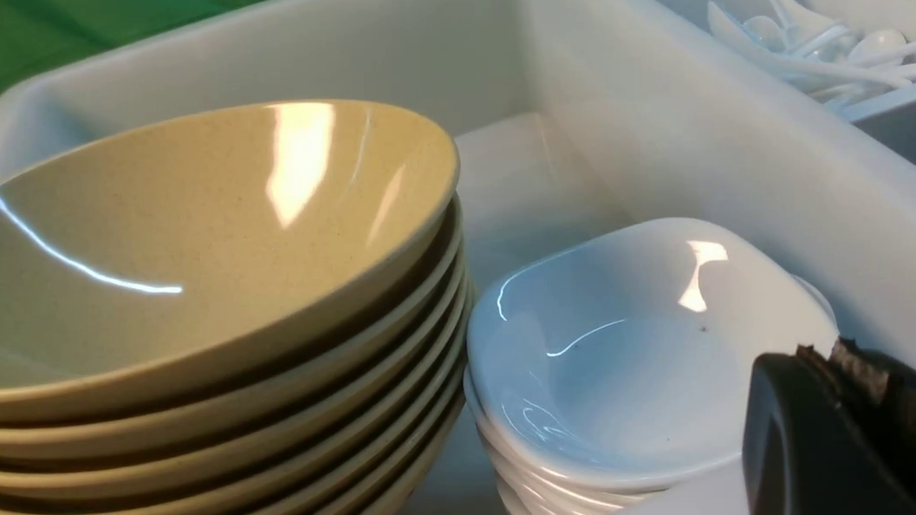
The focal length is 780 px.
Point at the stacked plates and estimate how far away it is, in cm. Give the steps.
Location: (628, 341)
Edges: (475, 423), (826, 299)
Apparent size = sqrt((826 - 475)**2 + (423 - 299)**2) = 372 px
Real size ~ 13.6 cm
Distance = focal length * real size / apparent size = 780 * 13.6 / 372 = 28.5 cm
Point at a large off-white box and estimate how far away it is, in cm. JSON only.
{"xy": [742, 168], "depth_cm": 36.4}
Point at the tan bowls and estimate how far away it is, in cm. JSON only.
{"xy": [196, 237], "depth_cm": 38.8}
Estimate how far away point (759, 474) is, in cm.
10.6
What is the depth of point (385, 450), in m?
0.28
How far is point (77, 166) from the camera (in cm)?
37.6
